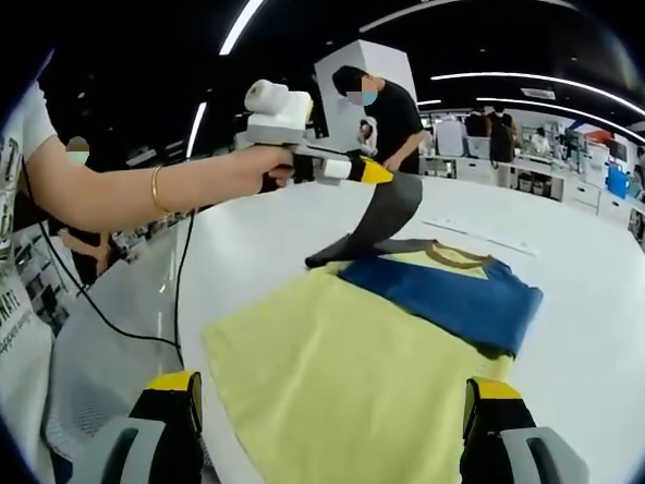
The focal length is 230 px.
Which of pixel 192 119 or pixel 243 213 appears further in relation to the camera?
pixel 192 119

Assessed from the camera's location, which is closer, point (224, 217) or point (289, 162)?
point (289, 162)

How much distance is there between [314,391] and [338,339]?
72mm

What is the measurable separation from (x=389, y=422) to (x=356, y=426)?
0.094 feet

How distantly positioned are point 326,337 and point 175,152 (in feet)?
17.984

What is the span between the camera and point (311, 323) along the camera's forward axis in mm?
286

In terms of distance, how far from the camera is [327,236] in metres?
0.560

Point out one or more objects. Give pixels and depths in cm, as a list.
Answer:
- dark sleeve [381,221]: 35.4 cm

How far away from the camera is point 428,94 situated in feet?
14.179

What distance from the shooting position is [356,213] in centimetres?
68.1

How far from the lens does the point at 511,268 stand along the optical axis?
0.293m

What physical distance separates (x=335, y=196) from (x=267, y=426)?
849mm

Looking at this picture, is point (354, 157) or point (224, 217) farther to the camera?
point (224, 217)

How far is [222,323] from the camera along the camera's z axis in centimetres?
32.7

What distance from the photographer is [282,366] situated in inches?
9.05

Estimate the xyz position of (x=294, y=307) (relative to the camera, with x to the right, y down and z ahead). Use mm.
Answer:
(-41, 95, 322)

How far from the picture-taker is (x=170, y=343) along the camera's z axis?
0.969 ft

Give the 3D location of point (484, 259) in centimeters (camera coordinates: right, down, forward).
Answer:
(27.9, 2.3, 32.7)
